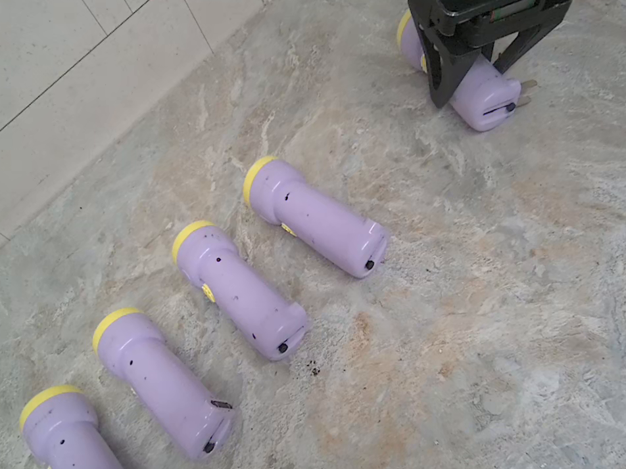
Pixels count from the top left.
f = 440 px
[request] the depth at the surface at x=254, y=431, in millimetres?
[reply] Roughly 275mm.
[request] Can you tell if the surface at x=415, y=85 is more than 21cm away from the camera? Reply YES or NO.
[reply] YES.
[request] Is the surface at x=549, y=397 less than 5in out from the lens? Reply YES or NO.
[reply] NO.
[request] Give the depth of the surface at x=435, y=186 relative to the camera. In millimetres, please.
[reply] Roughly 336mm.
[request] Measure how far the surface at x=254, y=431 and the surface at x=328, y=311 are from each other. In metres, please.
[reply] Roughly 0.090m.
